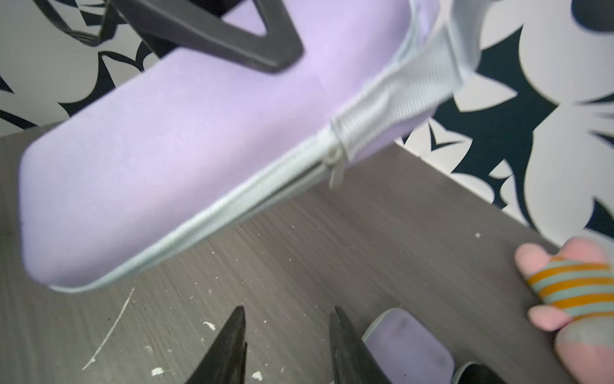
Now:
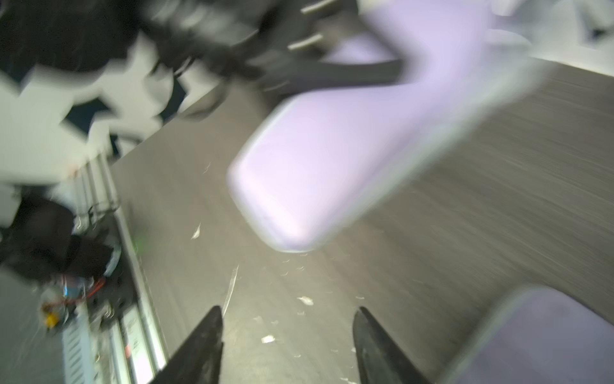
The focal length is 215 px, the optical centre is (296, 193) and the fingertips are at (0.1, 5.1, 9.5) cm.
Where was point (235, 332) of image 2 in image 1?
[112, 367]
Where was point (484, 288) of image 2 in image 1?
[362, 312]
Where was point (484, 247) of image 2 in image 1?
[366, 279]
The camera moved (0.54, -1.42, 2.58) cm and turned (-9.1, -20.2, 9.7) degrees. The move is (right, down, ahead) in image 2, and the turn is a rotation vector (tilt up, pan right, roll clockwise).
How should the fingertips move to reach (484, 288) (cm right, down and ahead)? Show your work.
Match in image 1: (362, 312)
Lens distortion: small, but non-square pixels can throw off triangulation
Depth by eye ≈ 22.3 cm
Right of the camera ≈ 19.6 cm
Down from the camera ≈ 9.2 cm
From the fingertips = (right, down, depth) − fingertips = (19.6, 9.2, 22.3) − (0.1, 5.1, 9.5) = (19.5, 4.1, 12.8) cm
If I closed now, would that point be between the fingertips? no
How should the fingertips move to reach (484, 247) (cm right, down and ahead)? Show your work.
Match in image 1: (366, 279)
Lens distortion: small, but non-square pixels can throw off triangulation
Depth by eye ≈ 23.9 cm
Right of the camera ≈ 21.0 cm
Down from the camera ≈ 5.6 cm
From the fingertips = (right, down, depth) − fingertips = (21.0, 5.6, 23.9) − (0.1, 5.1, 9.5) = (20.9, 0.5, 14.4) cm
If I closed now, would that point be between the fingertips? no
